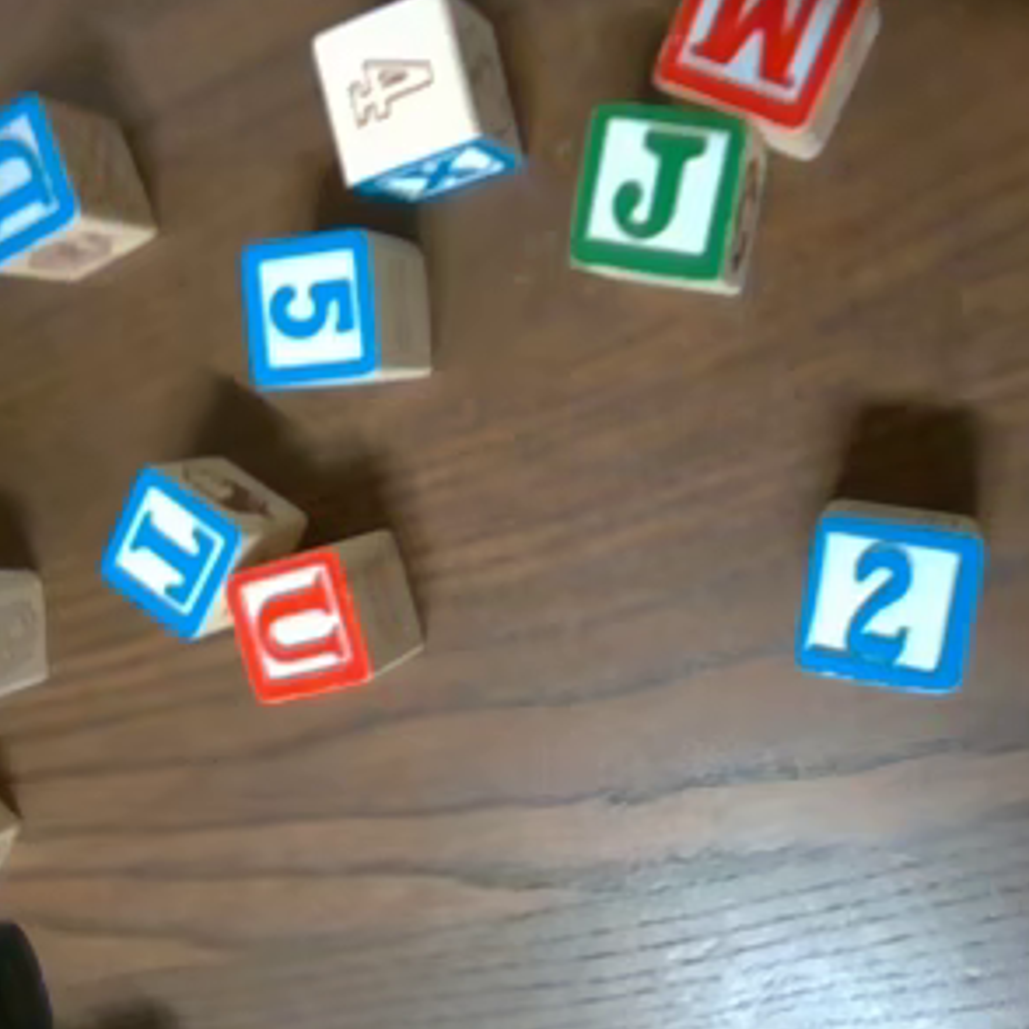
will need to grip the green block near (673, 159), how wide is it
Answer:
3.4 centimetres.
Distance of the cube near (411, 57) from the lens?
Answer:
22.1 centimetres.
I'm wondering how far the cube near (411, 57) is from the green block near (673, 159).
Answer:
5.7 centimetres.
Distance of the green block near (673, 159) from the lens?
Answer:
20.8 centimetres.
